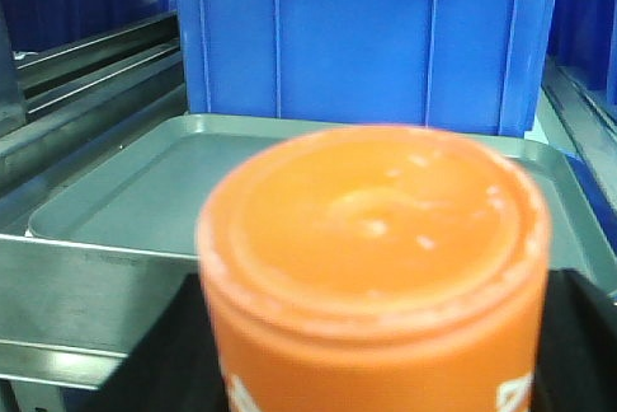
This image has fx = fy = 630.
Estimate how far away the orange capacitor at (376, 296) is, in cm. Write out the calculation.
Real size ≈ 4.3 cm
Endpoints: (205, 296), (545, 296)
Size in pixels = 545 - 205 = 340 px
Depth = focal length · real size / size in pixels = 630 · 4.3 / 340 = 8.0 cm
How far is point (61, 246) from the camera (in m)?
0.346
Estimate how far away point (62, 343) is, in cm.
36.9
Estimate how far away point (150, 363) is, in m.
0.091
